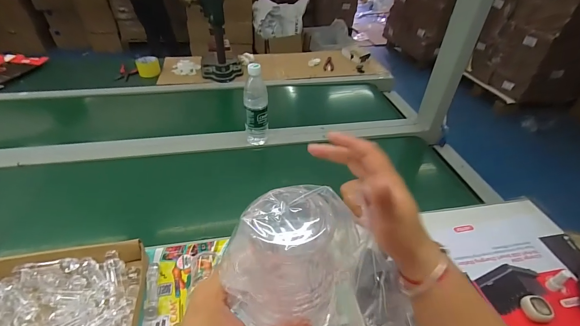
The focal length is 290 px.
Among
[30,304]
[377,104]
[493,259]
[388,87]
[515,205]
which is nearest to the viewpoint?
[30,304]

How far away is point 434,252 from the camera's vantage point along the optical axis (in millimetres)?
284

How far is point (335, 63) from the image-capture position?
51.59 inches

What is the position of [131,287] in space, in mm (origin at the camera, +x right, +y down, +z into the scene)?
(-273, 214, 498)

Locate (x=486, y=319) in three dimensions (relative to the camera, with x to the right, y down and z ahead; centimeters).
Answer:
(19.2, 15.3, 28.4)

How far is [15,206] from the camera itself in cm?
74.4

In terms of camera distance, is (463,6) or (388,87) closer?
(463,6)

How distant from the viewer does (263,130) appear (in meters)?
0.82

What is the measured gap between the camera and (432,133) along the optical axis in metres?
0.94

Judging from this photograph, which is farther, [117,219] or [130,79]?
[130,79]

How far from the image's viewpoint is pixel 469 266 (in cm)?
56.7

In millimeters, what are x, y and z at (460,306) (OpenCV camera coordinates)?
(174, 147, 297)

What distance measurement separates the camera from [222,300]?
229mm

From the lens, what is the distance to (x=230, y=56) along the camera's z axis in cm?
122.2

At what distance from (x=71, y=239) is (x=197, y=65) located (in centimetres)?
79.5

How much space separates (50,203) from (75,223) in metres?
0.09

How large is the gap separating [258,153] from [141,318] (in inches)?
20.91

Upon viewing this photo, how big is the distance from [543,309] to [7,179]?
3.924ft

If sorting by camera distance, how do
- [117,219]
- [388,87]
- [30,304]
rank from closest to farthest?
[30,304] < [117,219] < [388,87]

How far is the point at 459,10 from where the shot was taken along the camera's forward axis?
2.508ft

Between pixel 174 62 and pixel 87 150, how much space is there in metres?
0.58

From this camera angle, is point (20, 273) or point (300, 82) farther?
point (300, 82)

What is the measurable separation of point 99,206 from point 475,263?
101.0 cm
